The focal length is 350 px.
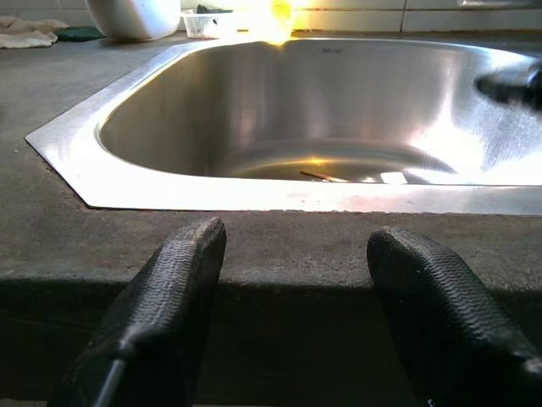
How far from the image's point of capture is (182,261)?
0.247 feet

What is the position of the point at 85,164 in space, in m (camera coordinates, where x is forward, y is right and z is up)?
(0.162, -0.089, 0.018)

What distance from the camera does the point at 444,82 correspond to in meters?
0.49

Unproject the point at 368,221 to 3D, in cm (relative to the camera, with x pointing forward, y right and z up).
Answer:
(12.0, 3.3, -0.7)

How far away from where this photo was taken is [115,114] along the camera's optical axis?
9.53 inches

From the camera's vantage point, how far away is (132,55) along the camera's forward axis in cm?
41.1

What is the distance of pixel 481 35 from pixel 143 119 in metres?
0.53

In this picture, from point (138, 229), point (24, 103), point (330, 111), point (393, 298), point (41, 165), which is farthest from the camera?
point (330, 111)

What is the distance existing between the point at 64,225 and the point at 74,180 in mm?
37

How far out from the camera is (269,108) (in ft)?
1.83

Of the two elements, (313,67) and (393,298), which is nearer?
(393,298)

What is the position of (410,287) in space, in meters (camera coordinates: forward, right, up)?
(0.078, 0.031, -0.019)

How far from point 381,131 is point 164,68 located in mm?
360

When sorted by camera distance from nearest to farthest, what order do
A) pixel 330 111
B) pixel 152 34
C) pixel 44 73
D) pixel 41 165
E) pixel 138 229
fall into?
pixel 138 229
pixel 41 165
pixel 44 73
pixel 152 34
pixel 330 111

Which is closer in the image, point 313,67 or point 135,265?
point 135,265

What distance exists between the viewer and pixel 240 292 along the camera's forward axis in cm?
9.6

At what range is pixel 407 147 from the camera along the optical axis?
55.9 centimetres

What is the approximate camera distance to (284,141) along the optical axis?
588 mm

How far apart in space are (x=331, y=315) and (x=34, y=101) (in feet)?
0.90

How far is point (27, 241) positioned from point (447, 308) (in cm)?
12.4

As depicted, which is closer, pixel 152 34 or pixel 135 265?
pixel 135 265

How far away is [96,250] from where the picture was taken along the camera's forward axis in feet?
0.35

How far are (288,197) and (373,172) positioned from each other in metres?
0.46
